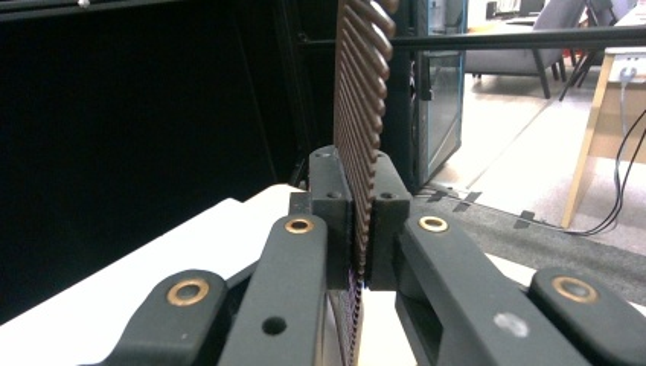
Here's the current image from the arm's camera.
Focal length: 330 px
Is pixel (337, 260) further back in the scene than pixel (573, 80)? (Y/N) N
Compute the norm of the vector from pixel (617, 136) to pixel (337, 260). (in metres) Somewhere around 1.431 meters.
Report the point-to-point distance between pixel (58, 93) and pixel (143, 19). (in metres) Just about 0.324 meters.
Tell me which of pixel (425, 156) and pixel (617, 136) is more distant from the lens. Pixel (425, 156), by depth.
